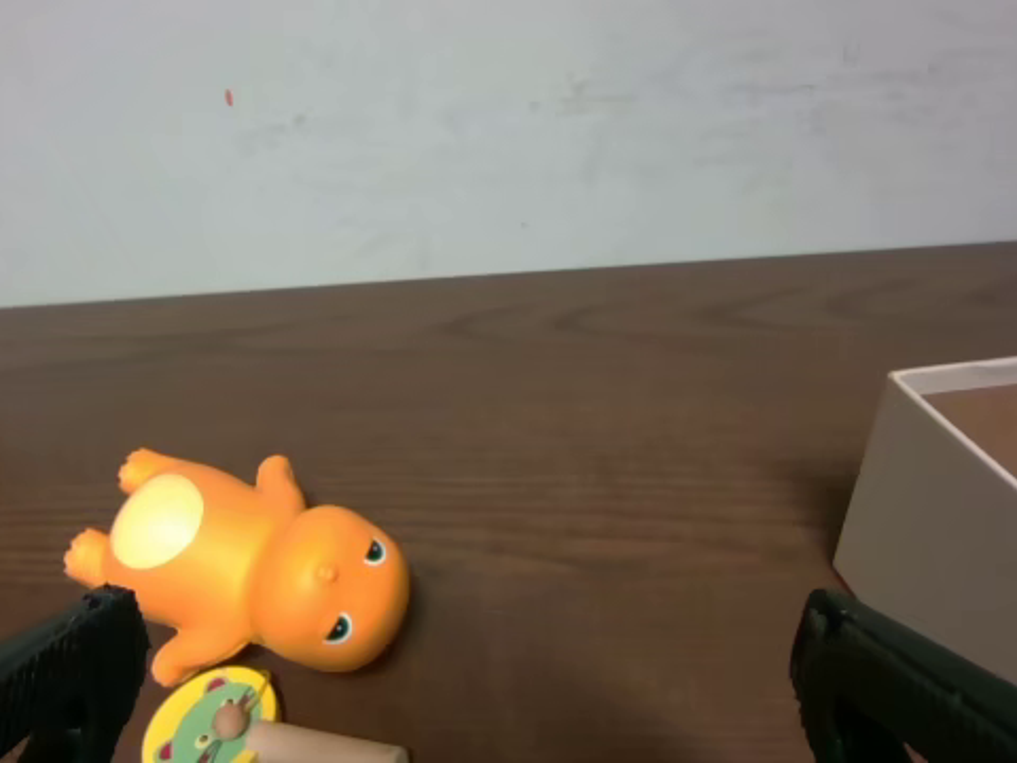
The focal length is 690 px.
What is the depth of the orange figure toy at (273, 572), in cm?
28.5
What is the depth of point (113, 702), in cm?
9.2
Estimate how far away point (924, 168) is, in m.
0.550
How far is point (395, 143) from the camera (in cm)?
55.4
